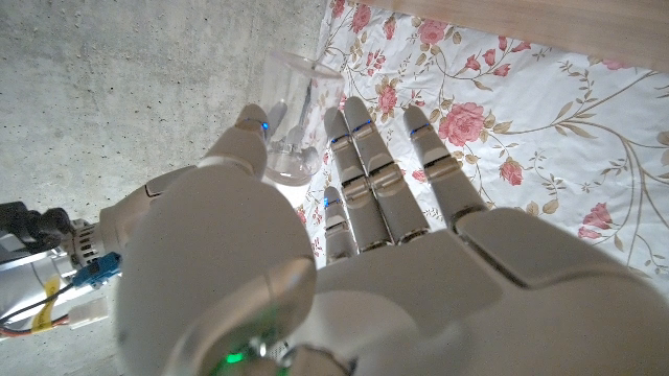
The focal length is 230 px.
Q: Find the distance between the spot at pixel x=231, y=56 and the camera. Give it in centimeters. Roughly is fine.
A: 66
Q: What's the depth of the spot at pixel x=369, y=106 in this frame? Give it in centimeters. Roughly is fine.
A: 63
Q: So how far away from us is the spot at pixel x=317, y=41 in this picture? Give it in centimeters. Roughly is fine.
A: 75
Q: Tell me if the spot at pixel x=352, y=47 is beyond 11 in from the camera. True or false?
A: true
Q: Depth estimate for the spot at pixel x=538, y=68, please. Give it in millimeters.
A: 373
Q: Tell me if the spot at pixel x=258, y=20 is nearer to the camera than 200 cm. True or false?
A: true
